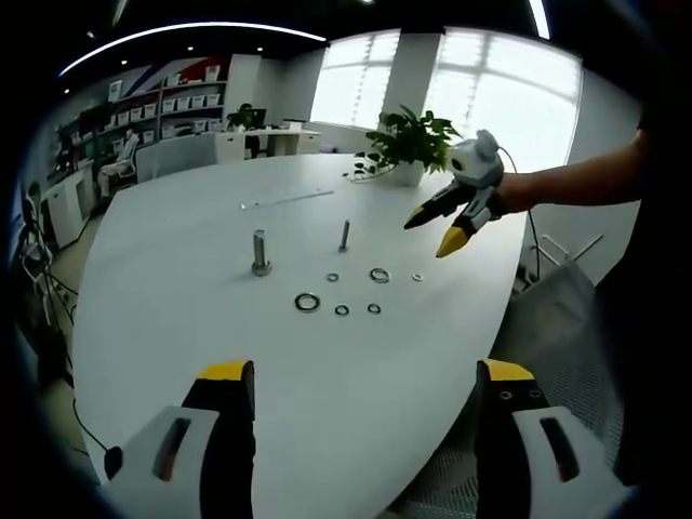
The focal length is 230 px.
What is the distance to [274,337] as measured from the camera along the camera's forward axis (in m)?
0.247

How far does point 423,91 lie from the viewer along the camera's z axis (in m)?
2.247

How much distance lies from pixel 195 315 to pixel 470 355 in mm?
378

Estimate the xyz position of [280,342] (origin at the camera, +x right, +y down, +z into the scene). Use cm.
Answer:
(-9.1, 9.0, 24.5)

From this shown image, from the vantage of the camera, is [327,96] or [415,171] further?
[327,96]

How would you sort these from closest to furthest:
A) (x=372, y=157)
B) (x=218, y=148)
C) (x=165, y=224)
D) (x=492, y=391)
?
(x=492, y=391), (x=165, y=224), (x=372, y=157), (x=218, y=148)

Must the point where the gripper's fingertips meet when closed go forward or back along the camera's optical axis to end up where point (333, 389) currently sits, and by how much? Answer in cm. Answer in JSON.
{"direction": "forward", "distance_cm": 9.5}

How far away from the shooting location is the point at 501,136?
6.159 ft

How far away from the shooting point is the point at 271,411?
17.6cm

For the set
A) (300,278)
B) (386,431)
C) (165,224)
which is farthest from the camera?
(165,224)

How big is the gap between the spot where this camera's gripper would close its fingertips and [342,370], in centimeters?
13.2

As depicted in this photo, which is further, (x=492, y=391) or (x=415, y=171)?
(x=415, y=171)

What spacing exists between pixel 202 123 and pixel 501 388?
4.525 meters

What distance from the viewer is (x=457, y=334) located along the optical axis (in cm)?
30.6

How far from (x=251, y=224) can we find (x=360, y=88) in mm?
3541

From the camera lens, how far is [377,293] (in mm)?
351

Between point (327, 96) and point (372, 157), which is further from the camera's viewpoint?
point (327, 96)

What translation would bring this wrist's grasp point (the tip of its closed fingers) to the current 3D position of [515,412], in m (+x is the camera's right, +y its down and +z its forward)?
(0.057, -0.001, -0.057)

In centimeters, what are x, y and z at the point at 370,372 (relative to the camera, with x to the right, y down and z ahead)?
(1.4, 12.1, 23.6)

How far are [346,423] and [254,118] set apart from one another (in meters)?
3.410

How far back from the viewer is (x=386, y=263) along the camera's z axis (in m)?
0.425

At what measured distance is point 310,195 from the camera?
0.649 metres

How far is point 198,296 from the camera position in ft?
0.865

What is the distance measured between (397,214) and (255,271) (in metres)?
0.451

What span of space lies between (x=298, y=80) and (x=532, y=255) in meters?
4.529

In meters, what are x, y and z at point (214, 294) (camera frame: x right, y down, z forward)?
(-0.203, 0.042, 0.275)

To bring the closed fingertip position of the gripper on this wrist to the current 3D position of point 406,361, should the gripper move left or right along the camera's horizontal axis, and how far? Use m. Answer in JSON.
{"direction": "right", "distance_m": 0.054}
